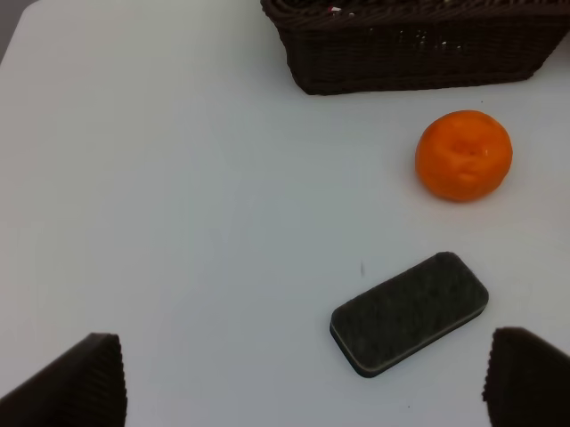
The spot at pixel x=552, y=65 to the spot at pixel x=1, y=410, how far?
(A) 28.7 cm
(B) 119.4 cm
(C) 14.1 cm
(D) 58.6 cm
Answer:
D
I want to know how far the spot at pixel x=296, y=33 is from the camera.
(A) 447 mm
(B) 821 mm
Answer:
A
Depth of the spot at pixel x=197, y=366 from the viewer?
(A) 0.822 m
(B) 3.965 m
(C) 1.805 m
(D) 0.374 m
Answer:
D
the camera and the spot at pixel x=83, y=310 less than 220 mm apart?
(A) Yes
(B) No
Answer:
B
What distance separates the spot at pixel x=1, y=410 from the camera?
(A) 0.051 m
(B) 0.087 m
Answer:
B
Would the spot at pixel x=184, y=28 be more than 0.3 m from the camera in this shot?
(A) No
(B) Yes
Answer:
B
